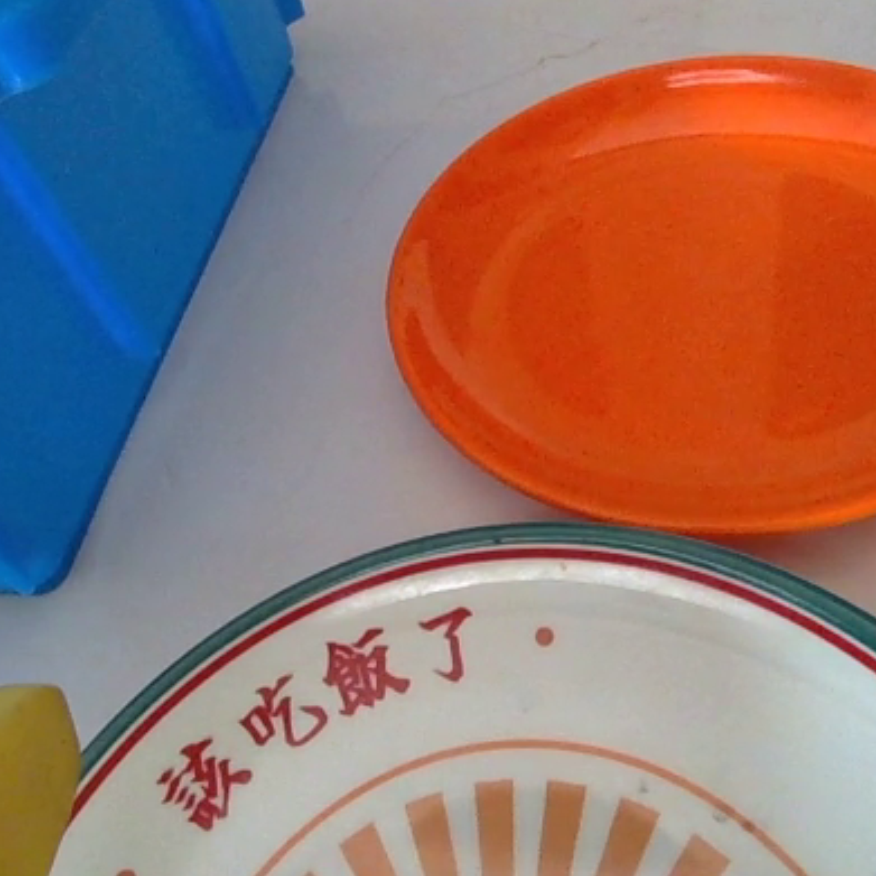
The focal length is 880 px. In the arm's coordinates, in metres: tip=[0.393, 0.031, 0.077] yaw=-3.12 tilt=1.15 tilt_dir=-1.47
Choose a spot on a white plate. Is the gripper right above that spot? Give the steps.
White plate: pixel (525, 780)
Going straight down, the gripper lands at: (571, 862)
Error right in the picture: about -0.008 m
Error up in the picture: about 0.013 m
Picture right, in the arm's axes = (cos(yaw), sin(yaw)) = (cos(-3.12), sin(-3.12)) = (-1.000, -0.022)
Picture up, in the arm's axes = (-sin(yaw), cos(yaw)) = (0.022, -1.000)
Move = error right * picture right + error up * picture up = -0.008 * (-1.000, -0.022) + 0.013 * (0.022, -1.000) = (0.008, -0.013) m
Target = tip + move = (0.393, 0.031) + (0.008, -0.013) = (0.401, 0.018) m
Distance to move = sqrt(0.008^2 + (-0.013)^2) = 0.015 m
Lined up (within 0.02 m)? 0.015 < 0.02, so yes
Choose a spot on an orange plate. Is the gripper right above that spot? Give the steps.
Orange plate: pixel (738, 285)
Going straight down, the gripper lands at: (571, 862)
Error right in the picture: about 0.045 m
Error up in the picture: about 0.124 m
Picture right, in the arm's axes = (cos(yaw), sin(yaw)) = (cos(-3.12), sin(-3.12)) = (-1.000, -0.022)
Picture up, in the arm's axes = (-sin(yaw), cos(yaw)) = (0.022, -1.000)
Move = error right * picture right + error up * picture up = 0.045 * (-1.000, -0.022) + 0.124 * (0.022, -1.000) = (-0.042, -0.125) m
Target = tip + move = (0.393, 0.031) + (-0.042, -0.125) = (0.351, -0.094) m
Distance to move = sqrt((-0.042)^2 + (-0.125)^2) = 0.132 m
Lined up (within 0.02 m)? 0.132 >= 0.02, so no
